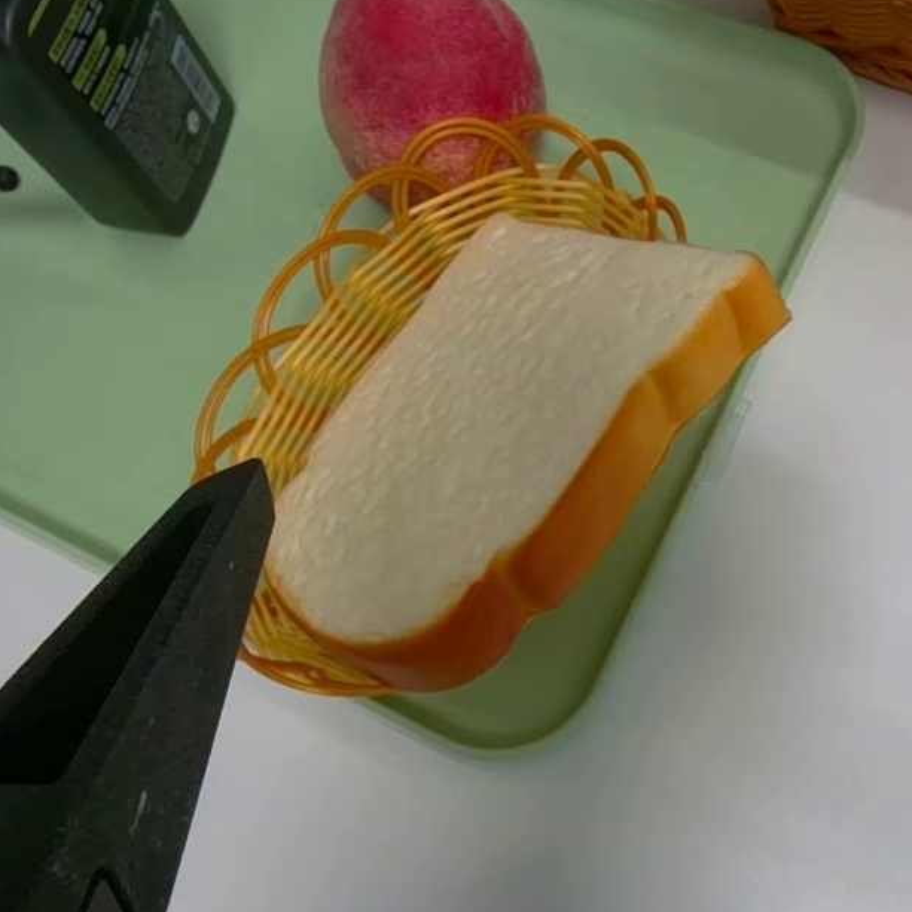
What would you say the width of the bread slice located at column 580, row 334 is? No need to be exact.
For the bread slice located at column 580, row 334, the width is 13 cm.
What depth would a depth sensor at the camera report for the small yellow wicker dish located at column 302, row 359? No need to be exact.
The camera depth at the small yellow wicker dish located at column 302, row 359 is 29 cm.
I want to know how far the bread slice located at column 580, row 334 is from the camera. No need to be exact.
From the viewpoint of this photo, the bread slice located at column 580, row 334 is 24 cm away.
